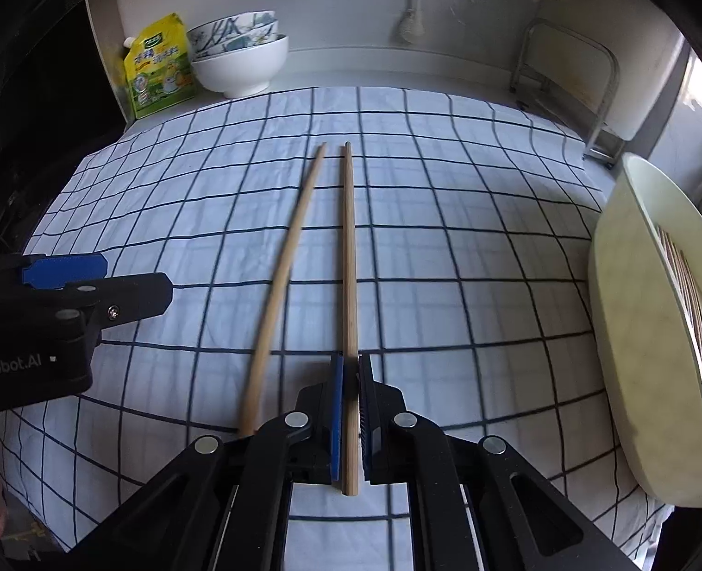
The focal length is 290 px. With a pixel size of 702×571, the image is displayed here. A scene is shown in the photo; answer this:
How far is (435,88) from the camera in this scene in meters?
0.322

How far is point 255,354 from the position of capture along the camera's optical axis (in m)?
0.128

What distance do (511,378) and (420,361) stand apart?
0.050m

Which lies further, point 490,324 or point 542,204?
point 542,204

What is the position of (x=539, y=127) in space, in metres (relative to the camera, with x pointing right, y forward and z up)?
(0.206, 0.227, 0.176)

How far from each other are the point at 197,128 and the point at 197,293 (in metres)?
0.219

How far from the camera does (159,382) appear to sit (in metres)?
0.118

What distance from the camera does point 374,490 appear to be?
0.097 meters

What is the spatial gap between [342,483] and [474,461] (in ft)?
0.208

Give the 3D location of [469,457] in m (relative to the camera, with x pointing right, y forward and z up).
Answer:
(0.033, 0.064, -0.047)

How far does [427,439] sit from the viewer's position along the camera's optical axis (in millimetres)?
66

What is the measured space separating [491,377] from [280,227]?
0.479 ft

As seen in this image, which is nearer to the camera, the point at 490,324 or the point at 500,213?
the point at 490,324

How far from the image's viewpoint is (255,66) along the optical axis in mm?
258

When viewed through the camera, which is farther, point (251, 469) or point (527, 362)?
point (527, 362)

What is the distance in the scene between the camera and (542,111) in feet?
0.979

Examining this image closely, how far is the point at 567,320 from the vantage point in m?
0.137

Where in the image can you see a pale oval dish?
(625, 335)
